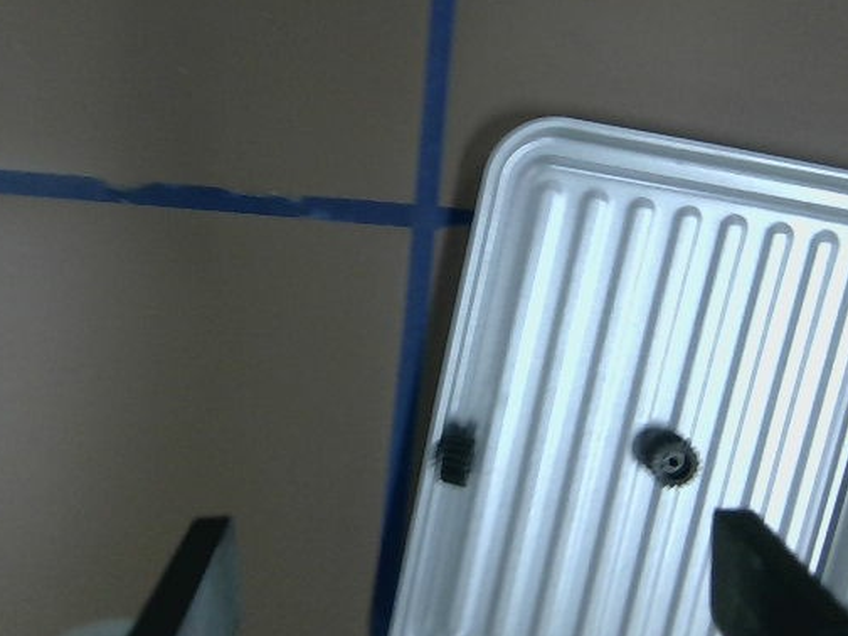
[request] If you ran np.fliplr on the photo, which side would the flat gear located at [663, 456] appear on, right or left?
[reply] Left.
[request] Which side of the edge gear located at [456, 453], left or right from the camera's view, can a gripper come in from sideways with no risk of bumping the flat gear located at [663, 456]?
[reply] Left.
